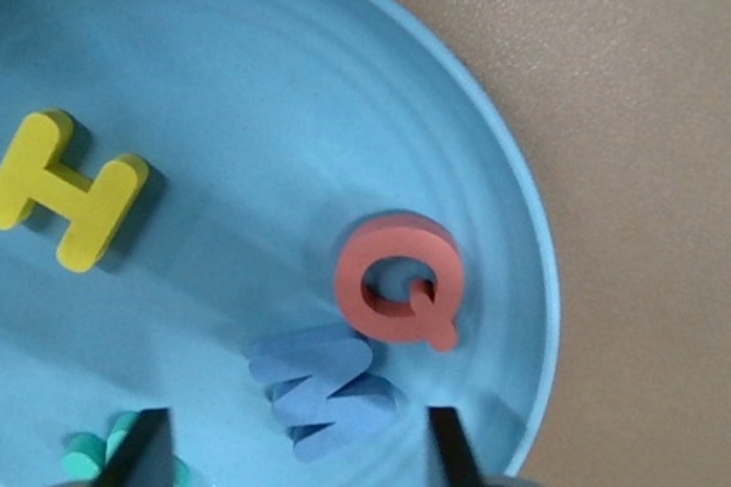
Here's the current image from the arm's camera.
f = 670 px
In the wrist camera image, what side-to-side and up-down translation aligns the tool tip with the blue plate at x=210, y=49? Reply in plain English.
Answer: I'd say 0.8 inches to the left and 3.6 inches up.
